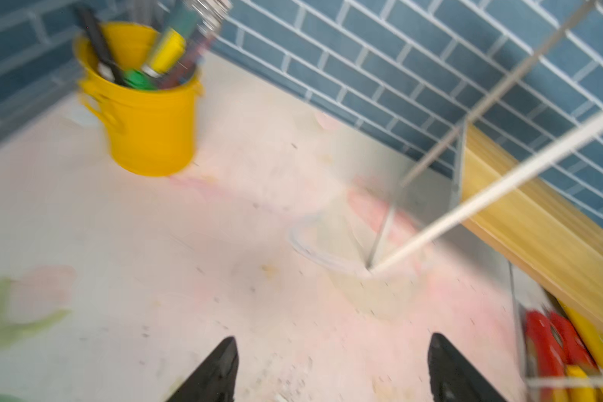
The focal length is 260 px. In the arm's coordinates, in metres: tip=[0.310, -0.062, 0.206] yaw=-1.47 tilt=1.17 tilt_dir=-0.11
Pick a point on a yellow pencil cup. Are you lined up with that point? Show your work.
Yellow pencil cup: at (144, 104)
Spot straight below the gripper: (234, 376)
Error right in the picture ~ -0.138 m
Error up in the picture ~ 0.186 m
Picture right, in the arm's axes = (cos(yaw), sin(yaw)) = (cos(-1.47), sin(-1.47)) = (0.101, -0.995)
Picture up, in the arm's axes = (-sin(yaw), cos(yaw)) = (0.995, 0.101)
Move = error right * picture right + error up * picture up = -0.138 * (0.101, -0.995) + 0.186 * (0.995, 0.101) = (0.171, 0.156) m
New position = tip + move = (0.310, -0.062) + (0.171, 0.156) = (0.481, 0.094) m
Distance to move = sqrt(0.171**2 + 0.156**2) = 0.231 m
Lined up (within 0.02 m)? 0.231 >= 0.02, so no
